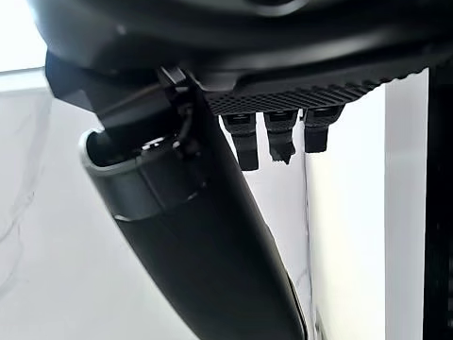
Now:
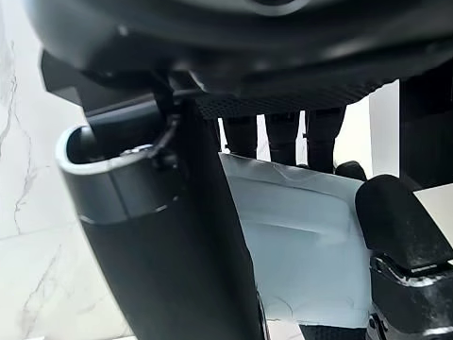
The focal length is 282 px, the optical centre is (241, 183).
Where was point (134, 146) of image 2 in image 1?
moved
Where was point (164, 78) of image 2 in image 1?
on the gripper
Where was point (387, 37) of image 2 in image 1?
on the gripper
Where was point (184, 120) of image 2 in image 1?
on the gripper
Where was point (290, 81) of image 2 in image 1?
on the gripper
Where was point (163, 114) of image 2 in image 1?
on the gripper
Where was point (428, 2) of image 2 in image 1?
on the gripper
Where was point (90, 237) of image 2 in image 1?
on the gripper
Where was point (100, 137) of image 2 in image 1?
on the gripper
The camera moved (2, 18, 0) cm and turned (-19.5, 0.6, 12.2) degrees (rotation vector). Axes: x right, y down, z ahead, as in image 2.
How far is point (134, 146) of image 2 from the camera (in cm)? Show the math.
In image 1: it moved, so can't triangulate
Depth ~ 6.7 cm
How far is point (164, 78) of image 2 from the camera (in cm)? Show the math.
In image 1: it moves with the camera, so can't triangulate
Depth ~ 6.5 cm
